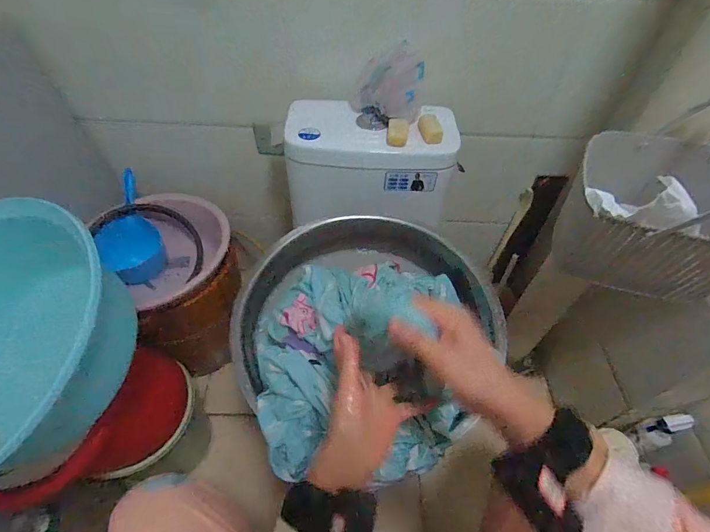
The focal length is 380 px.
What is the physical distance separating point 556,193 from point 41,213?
48.60 inches

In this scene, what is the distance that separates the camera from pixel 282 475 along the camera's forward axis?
19.71 inches

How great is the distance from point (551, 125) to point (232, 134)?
2.900 ft

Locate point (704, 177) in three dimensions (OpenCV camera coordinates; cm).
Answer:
(56.2, -14.2, 59.5)

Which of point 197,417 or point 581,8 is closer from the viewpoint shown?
point 581,8

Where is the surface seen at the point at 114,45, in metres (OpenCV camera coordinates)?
(-0.565, -0.517, 0.907)

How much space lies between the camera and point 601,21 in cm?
77.6

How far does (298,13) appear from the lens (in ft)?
3.062

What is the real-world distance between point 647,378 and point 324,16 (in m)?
1.182

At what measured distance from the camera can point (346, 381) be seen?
0.375 m

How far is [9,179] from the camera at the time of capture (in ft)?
2.810

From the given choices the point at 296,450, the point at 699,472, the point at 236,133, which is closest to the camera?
the point at 296,450

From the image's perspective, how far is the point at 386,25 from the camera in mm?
1045

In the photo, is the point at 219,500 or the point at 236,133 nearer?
the point at 219,500

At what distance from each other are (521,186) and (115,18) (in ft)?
3.681

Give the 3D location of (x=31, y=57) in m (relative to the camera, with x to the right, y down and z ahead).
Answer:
(-0.690, -0.445, 0.829)

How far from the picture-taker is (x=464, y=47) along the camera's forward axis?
3.390ft

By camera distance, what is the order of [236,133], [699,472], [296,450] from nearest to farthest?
[296,450], [699,472], [236,133]

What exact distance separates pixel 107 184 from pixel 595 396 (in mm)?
1465

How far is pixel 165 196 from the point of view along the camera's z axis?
0.953 m

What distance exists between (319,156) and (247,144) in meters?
0.466

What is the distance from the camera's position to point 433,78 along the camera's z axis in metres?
1.117
